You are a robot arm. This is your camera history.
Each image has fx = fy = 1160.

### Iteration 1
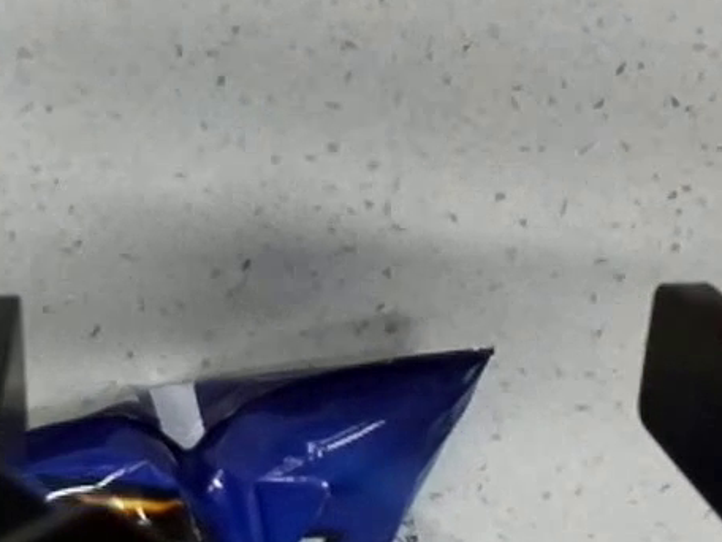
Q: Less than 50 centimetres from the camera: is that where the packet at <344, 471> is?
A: yes
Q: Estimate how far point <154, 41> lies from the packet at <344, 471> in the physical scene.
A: 10.3 centimetres

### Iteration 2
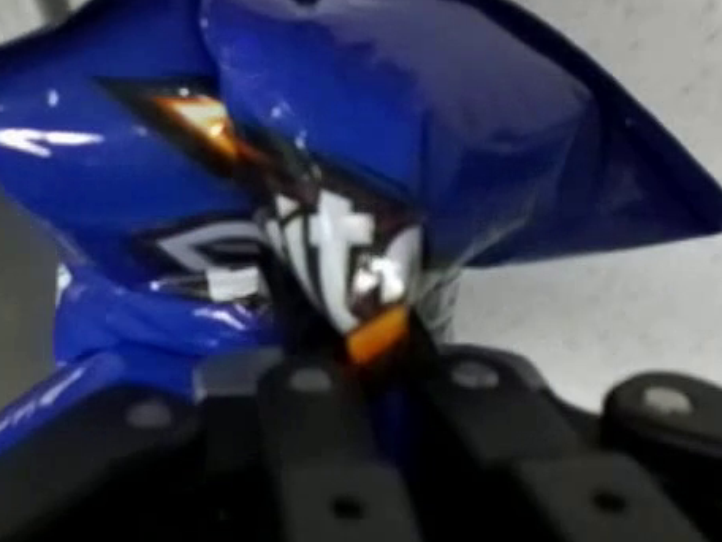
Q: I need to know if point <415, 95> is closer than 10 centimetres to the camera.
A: no
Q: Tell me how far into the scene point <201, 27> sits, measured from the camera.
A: 14.1 centimetres

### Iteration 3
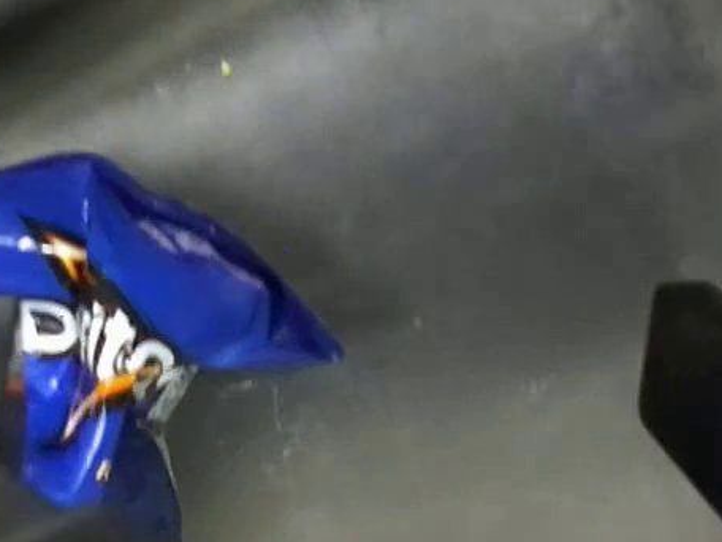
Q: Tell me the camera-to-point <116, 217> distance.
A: 29.5 centimetres
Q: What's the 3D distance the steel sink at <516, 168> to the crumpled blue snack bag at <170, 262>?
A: 11.8 centimetres
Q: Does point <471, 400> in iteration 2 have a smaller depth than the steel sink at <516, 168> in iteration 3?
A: yes
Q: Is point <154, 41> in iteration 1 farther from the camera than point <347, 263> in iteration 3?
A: no
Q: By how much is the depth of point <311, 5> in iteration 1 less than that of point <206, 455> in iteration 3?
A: 12.1 centimetres
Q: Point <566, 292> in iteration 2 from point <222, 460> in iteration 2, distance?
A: 21.5 centimetres
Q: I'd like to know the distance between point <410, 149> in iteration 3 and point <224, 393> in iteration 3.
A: 9.6 centimetres
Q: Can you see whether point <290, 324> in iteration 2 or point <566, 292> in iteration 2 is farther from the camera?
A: point <566, 292> in iteration 2
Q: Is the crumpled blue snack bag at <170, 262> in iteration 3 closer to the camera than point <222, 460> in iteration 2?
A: no
